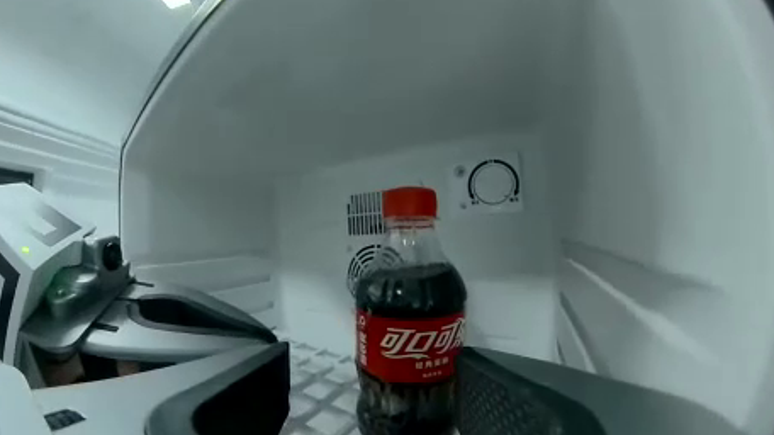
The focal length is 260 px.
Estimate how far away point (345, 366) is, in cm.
28.1
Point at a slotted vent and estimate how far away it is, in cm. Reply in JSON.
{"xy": [365, 206], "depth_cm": 28.4}
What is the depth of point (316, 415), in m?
0.199
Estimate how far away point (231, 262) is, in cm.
30.5
